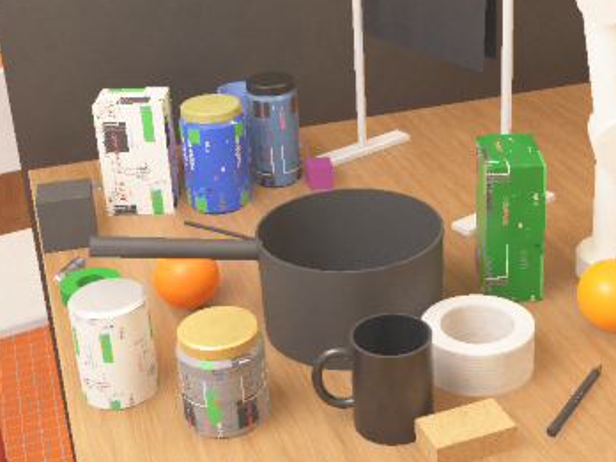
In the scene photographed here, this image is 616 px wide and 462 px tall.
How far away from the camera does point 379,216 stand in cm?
123.8

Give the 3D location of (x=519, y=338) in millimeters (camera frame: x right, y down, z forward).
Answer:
(207, 106, 1053)

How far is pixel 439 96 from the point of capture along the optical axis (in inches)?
72.66

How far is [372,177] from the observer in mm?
1542

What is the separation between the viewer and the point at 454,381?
105.6 cm

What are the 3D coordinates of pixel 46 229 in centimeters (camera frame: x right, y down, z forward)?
(-32.4, -0.3, 137.6)

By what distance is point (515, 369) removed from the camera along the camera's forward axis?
3.448 feet

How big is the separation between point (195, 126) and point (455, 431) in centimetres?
60.7

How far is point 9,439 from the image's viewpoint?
2.62 m

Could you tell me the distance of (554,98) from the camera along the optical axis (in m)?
1.79

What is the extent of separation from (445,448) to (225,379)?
0.674 ft

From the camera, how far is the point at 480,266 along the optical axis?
1.24 metres

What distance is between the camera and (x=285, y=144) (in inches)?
58.96

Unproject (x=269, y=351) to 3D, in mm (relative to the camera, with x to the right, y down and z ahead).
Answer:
(-40, 126, 1153)
